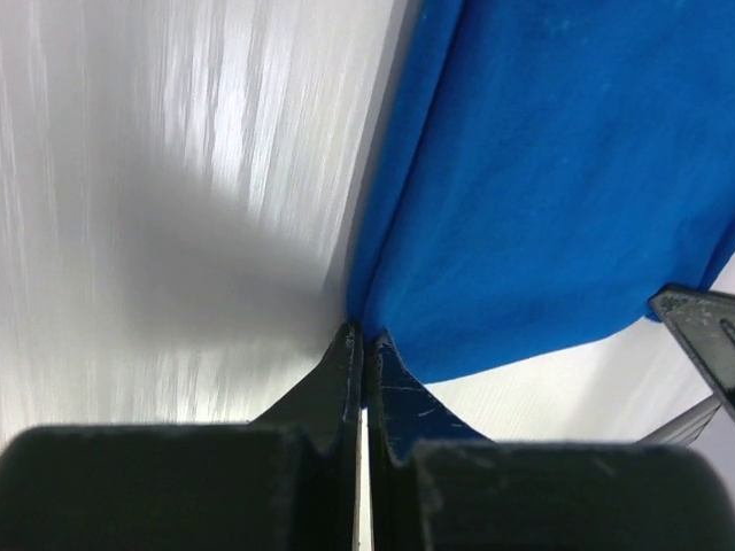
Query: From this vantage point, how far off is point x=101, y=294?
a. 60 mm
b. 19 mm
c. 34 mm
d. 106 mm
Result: d
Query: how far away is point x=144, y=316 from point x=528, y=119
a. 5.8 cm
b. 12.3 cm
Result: b
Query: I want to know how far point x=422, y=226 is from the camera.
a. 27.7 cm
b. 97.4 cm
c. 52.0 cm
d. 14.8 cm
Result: d
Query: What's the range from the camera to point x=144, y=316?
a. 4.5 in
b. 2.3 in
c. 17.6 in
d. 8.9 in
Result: a
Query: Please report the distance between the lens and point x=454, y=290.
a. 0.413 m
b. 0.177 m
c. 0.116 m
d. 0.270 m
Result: b
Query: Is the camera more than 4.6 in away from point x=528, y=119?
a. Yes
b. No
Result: a
